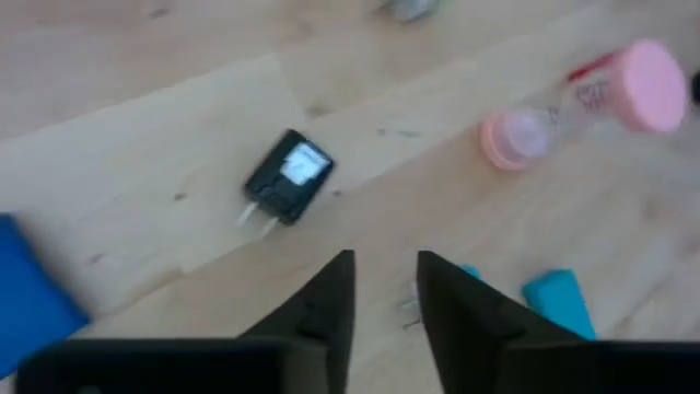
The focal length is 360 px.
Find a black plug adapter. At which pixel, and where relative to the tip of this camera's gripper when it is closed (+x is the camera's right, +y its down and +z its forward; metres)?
(287,176), offset (-0.041, -0.031, 0.058)

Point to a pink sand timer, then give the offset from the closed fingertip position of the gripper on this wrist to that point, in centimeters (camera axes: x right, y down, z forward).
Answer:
[579,101], offset (11.0, -7.2, 7.6)

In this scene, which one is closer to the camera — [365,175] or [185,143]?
[185,143]

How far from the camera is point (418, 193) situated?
0.227 meters

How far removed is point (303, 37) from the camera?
0.697 ft

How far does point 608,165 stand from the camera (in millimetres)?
289

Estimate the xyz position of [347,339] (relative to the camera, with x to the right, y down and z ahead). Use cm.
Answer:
(-0.1, 3.2, 8.2)

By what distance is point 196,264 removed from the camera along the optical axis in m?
0.180

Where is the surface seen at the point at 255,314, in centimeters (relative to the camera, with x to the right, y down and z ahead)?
(-5.1, 6.0, 18.6)

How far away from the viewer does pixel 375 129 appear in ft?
0.728

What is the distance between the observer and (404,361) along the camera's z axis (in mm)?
211

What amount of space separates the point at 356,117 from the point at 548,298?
0.173 m

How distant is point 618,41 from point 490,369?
0.369 meters

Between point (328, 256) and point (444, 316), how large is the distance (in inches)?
4.97

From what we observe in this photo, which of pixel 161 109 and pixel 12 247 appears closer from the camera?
pixel 12 247

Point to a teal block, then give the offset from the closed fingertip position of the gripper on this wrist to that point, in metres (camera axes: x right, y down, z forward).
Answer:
(560, 304), offset (0.130, 0.051, 0.127)

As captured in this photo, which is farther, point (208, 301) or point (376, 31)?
point (376, 31)

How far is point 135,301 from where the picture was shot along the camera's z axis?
6.65 inches

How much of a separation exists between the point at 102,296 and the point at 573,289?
28.1cm

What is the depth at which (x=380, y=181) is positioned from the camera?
0.219 meters
